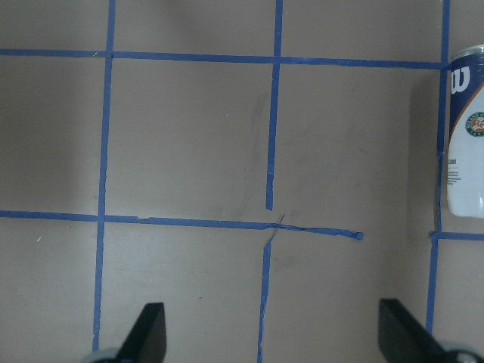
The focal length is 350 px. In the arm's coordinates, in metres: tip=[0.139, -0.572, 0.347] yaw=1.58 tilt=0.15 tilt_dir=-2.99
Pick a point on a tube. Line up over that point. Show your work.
Tube: at (465, 151)
Spot straight below the gripper: (260, 233)
Offset right in the picture ≈ 0.260 m
Offset up in the picture ≈ 0.104 m
Picture right, in the arm's axes = (cos(yaw), sin(yaw)) = (cos(1.58), sin(1.58)) = (-0.009, 1.000)
Picture up, in the arm's axes = (-sin(yaw), cos(yaw)) = (-1.000, -0.009)
Move = offset right × picture right + offset up × picture up = 0.260 × (-0.009, 1.000) + 0.104 × (-1.000, -0.009) = (-0.106, 0.259) m
New position = tip + move = (0.139, -0.572) + (-0.106, 0.259) = (0.033, -0.313) m
Distance to move = √((-0.106)² + 0.259²) = 0.280 m
Lined up before the move (within 0.02 m)? 0.280 ≥ 0.02, so no
